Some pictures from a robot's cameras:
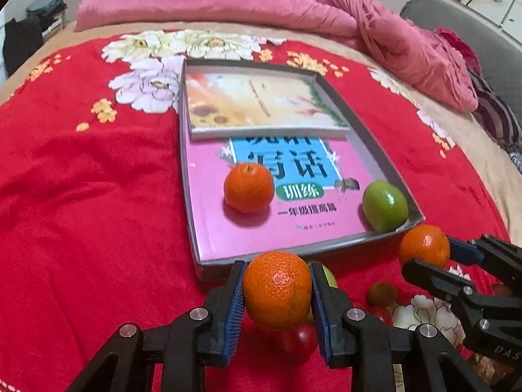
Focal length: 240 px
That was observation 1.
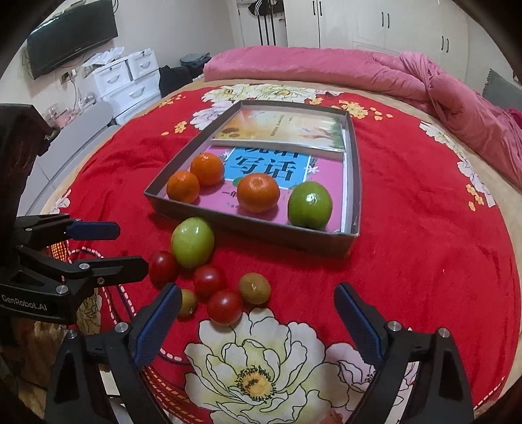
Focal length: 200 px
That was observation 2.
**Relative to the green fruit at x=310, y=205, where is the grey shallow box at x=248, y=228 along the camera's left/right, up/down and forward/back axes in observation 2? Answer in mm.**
left by 50; down by 19; forward by 19

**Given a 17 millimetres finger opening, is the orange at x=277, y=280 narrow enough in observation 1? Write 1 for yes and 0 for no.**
0

